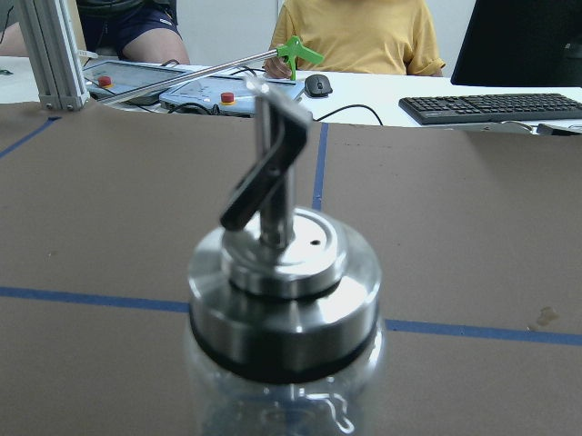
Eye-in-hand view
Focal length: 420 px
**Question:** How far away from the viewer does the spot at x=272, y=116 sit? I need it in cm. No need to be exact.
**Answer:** 9 cm

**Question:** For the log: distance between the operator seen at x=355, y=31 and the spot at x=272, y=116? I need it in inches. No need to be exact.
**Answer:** 54 in

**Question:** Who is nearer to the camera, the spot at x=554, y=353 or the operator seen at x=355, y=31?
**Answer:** The spot at x=554, y=353

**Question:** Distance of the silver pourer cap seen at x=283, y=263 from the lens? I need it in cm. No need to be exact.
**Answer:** 10 cm

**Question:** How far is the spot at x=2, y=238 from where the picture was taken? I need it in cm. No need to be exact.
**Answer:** 38 cm

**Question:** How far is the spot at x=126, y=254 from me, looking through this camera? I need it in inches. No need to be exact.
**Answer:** 15 in

